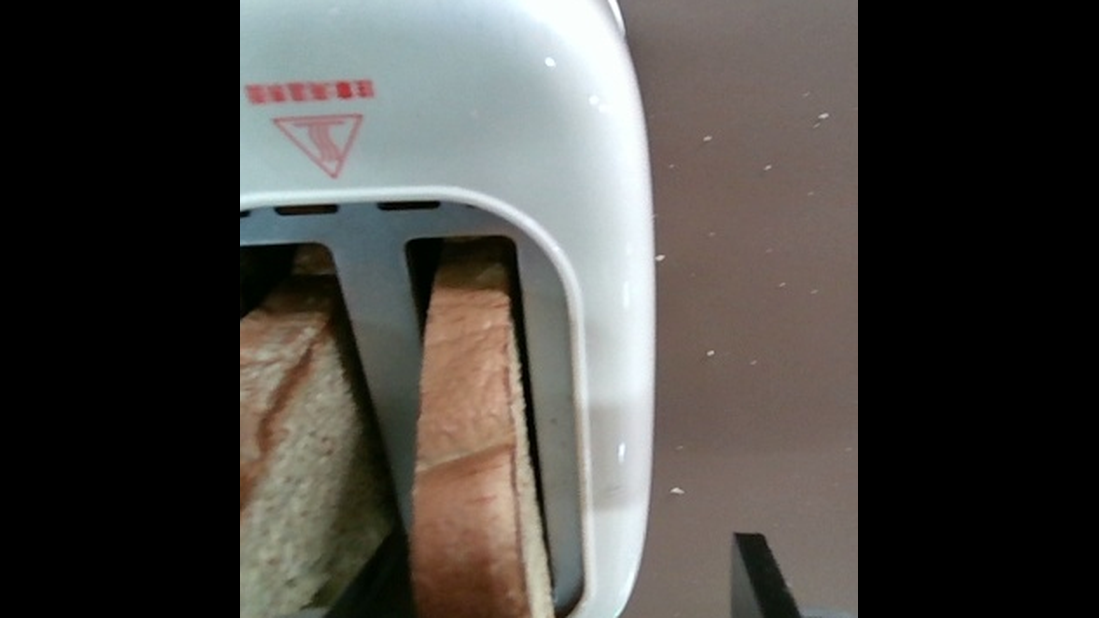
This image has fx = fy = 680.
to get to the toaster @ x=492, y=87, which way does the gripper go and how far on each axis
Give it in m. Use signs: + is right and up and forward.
[-0.014, 0.107, -0.024]
